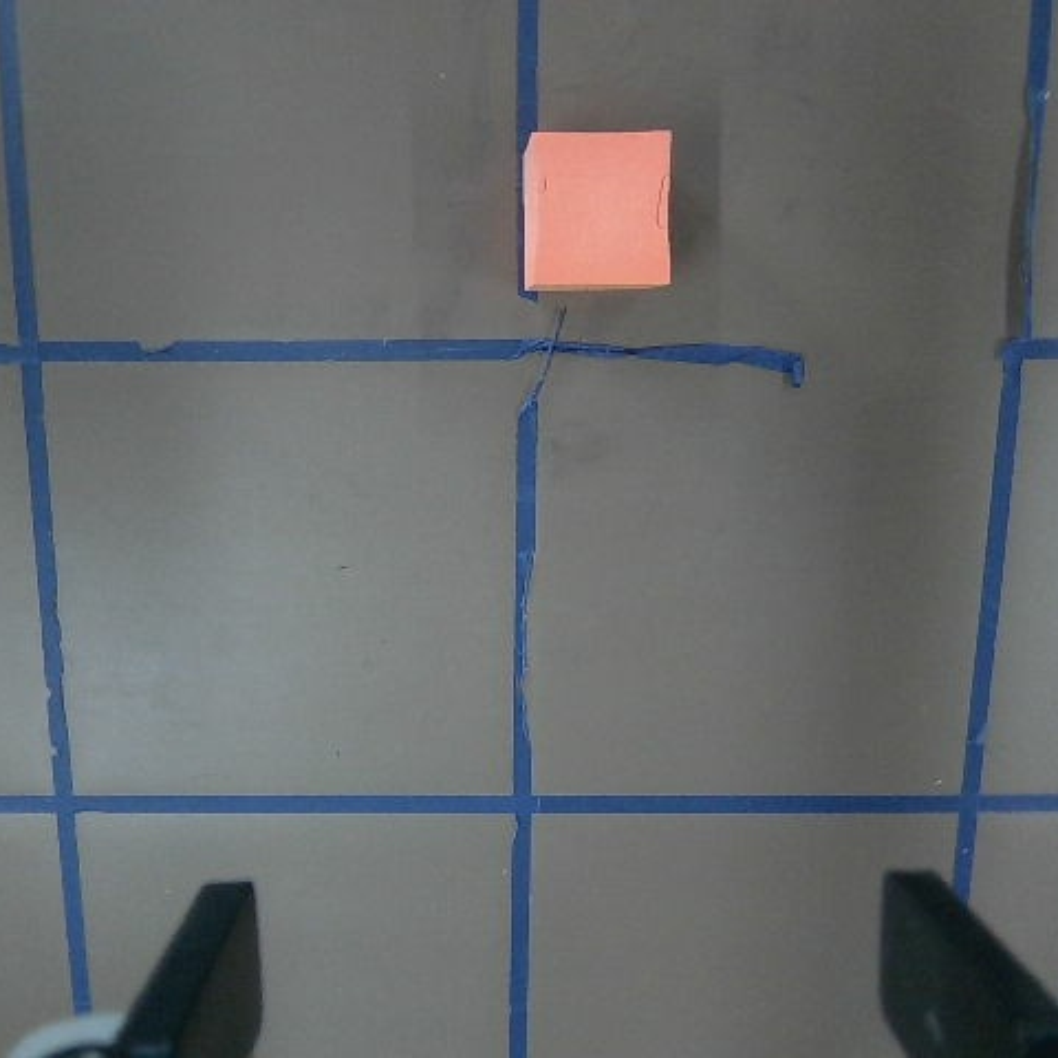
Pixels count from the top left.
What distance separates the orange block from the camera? ~0.430m.
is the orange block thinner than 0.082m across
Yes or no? Yes.
